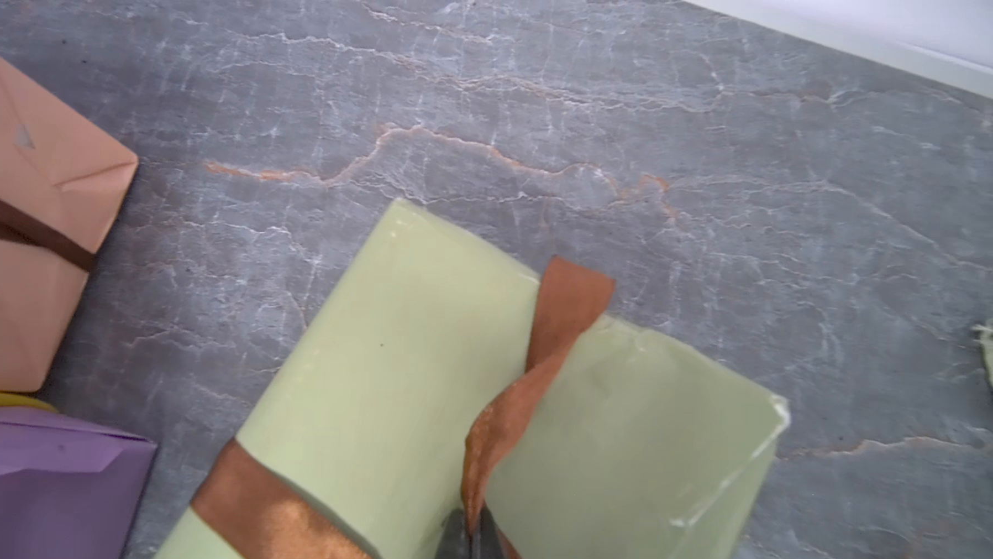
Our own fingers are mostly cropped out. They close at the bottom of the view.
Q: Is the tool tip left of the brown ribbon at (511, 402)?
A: yes
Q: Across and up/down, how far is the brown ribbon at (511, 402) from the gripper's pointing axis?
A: Move the gripper 1.2 cm right and 2.3 cm up.
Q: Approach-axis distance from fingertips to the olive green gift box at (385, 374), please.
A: Around 2.8 cm forward.
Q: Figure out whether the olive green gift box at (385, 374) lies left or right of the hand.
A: left
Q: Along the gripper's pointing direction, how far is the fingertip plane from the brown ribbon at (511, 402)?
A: Approx. 2.0 cm.
